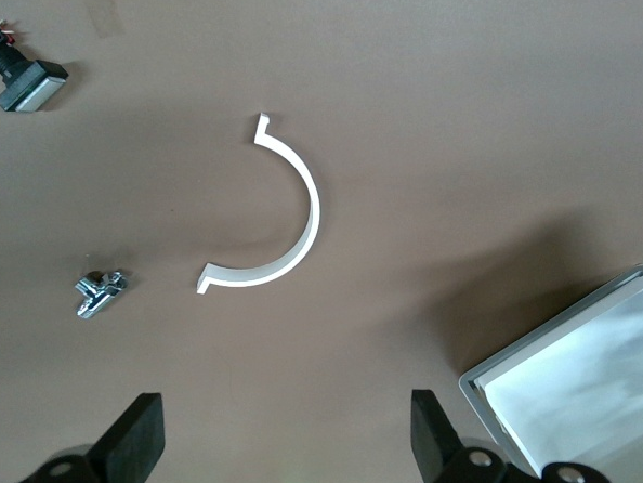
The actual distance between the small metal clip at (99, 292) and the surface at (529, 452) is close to 0.51 meters.
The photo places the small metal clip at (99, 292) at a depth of 0.42 meters.
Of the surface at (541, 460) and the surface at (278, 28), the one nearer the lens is the surface at (278, 28).
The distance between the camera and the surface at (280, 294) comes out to 0.47 meters.
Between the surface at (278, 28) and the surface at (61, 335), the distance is 0.39 meters.
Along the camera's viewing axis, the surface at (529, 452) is 0.49 meters out.
